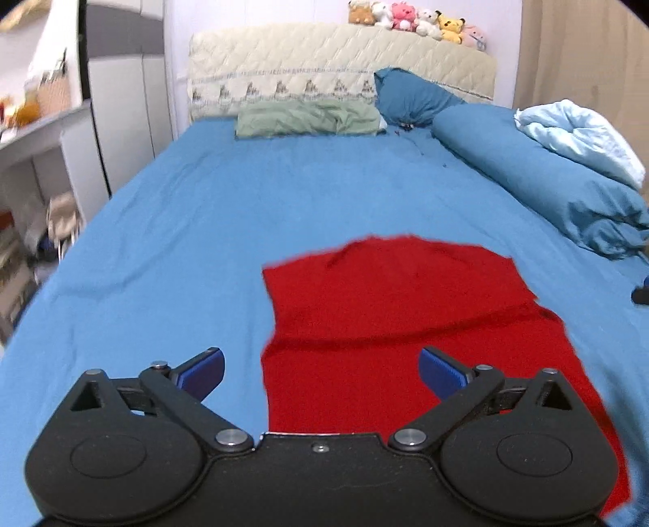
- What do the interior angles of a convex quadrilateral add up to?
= They add up to 360 degrees.
- I need to know which of point column 446, row 65 and the blue bed @ column 203, row 223 is farther from the camera.
= point column 446, row 65
- I'd like to know which is nearer the camera: point column 200, row 199 or the red garment @ column 406, row 324.
= red garment @ column 406, row 324
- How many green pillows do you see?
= Just one
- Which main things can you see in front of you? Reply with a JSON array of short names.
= ["bed", "blue bedsheet", "red cloth", "green pillow", "blue pillow", "rolled blue bedding", "folded light blue bedding", "headboard", "plush toys", "curtain"]
- In this photo, does point column 541, row 285 lie less than 20 cm from the point the shot was taken from?
= no
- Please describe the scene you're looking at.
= A bed with a blue sheet fills most of the view, with a red knitted-looking cloth spread out near the gripper. Pillows lie by the cream quilted headboard, rolled and folded bedding sits along the right side, and a row of small plush toys is lined up above the headboard. There is a cluttered shelf area on the left and a beige curtain on the right.
